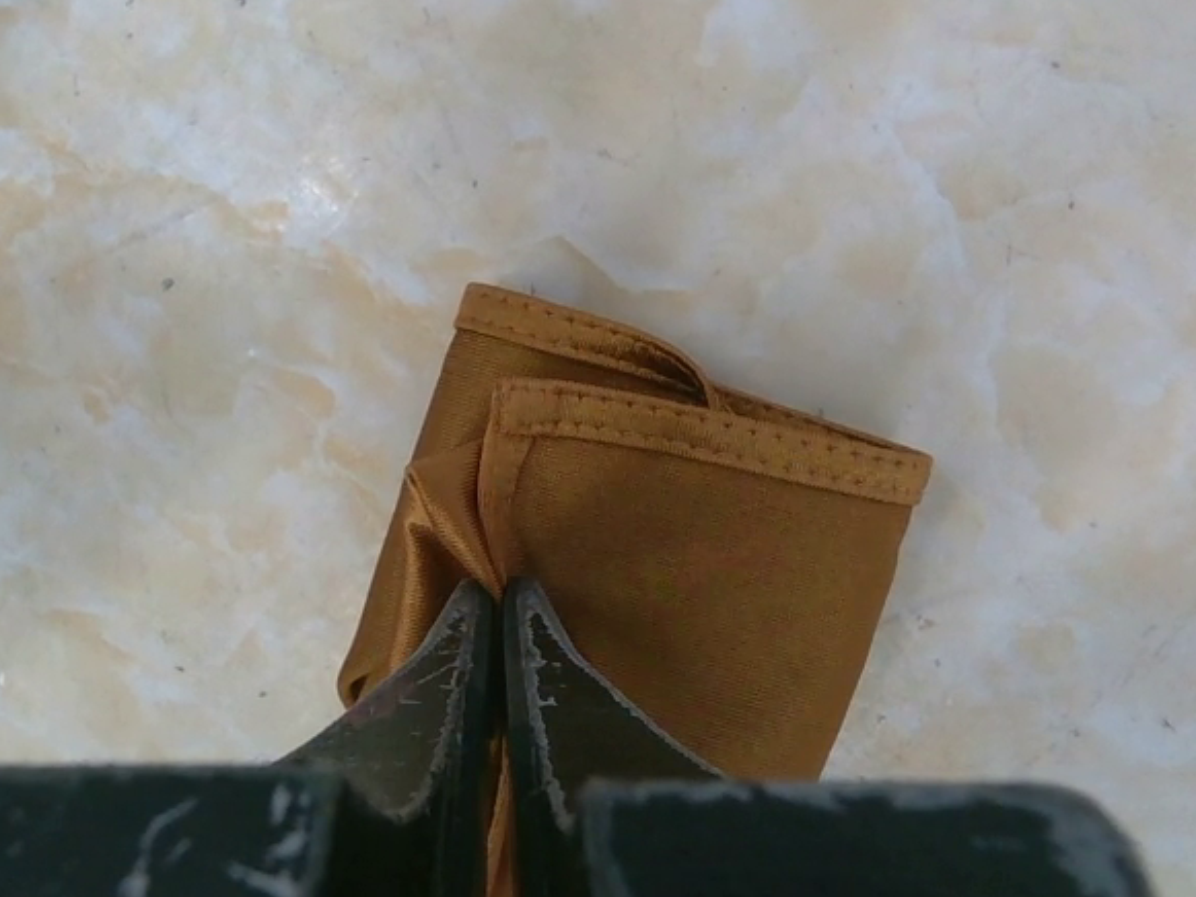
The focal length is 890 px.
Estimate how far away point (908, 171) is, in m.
0.159
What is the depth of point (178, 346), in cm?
17.8
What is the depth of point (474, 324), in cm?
16.4
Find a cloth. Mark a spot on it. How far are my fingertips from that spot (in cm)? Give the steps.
Where the fingertips would meet: at (501, 600), depth ~ 14.9 cm
Cloth: at (696, 511), depth ~ 15.0 cm
Forward = object depth - fingertip depth = 15.0 - 14.9 = 0.1 cm
Right of the fingertips ~ 3.3 cm
Down from the fingertips ~ -1.5 cm
Straight-line distance = sqrt(forward**2 + right**2 + down**2) = sqrt(0.1**2 + 3.3**2 + (-1.5)**2) = 3.6 cm
